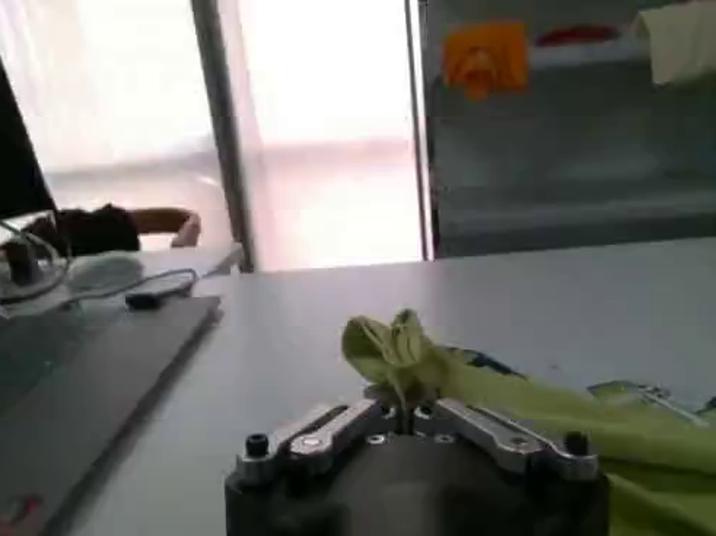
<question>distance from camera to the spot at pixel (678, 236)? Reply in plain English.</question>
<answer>The estimated depth of the spot at pixel (678, 236) from the camera is 1428 mm.</answer>
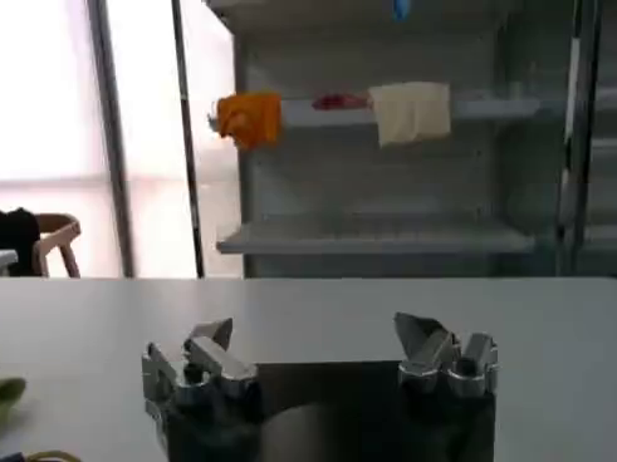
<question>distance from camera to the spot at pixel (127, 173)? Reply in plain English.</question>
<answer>The estimated depth of the spot at pixel (127, 173) from the camera is 1922 mm.</answer>
